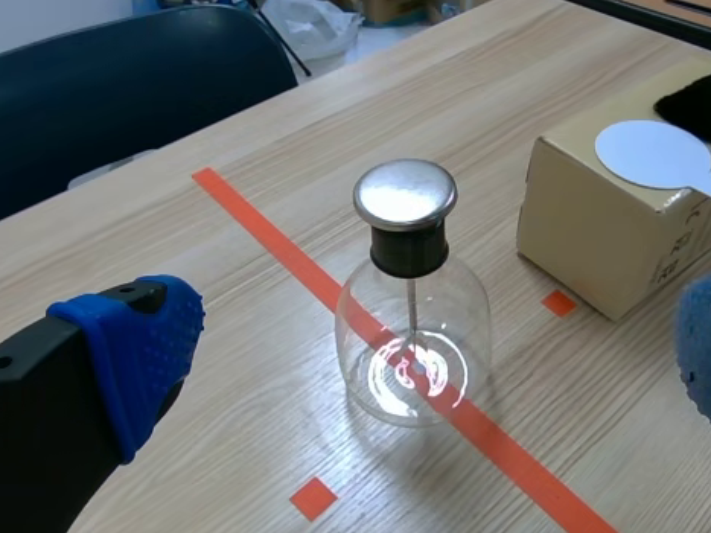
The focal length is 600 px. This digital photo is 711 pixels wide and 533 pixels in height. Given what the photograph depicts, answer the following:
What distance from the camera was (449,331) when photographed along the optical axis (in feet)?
1.039

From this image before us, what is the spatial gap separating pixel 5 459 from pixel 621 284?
0.370 meters

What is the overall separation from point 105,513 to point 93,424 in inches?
11.60

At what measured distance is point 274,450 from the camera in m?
0.357

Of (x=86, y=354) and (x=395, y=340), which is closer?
(x=86, y=354)

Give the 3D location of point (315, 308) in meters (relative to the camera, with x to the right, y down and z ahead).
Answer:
(-0.028, 0.030, 0.430)

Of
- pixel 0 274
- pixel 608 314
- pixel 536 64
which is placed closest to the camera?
pixel 608 314

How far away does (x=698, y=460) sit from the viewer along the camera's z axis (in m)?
0.326

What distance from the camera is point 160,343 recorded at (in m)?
0.102

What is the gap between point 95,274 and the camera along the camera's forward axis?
473 mm

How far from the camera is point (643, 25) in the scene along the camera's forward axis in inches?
28.20

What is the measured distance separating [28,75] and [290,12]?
1694 millimetres

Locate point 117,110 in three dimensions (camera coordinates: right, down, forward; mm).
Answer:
(-238, -157, 618)

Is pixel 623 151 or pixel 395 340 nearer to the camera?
pixel 395 340

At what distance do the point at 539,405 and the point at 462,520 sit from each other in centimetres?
8.7

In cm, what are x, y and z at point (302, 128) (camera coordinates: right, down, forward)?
(-5.1, -13.3, 58.7)

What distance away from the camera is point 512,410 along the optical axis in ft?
1.181

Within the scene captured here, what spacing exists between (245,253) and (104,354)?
39.0 cm

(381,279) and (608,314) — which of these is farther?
(608,314)

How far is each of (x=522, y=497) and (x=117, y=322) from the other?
29.0 centimetres

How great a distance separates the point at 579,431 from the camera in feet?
1.135

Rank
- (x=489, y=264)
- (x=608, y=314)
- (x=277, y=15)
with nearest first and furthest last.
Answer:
(x=608, y=314), (x=489, y=264), (x=277, y=15)

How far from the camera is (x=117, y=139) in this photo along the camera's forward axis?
0.623m
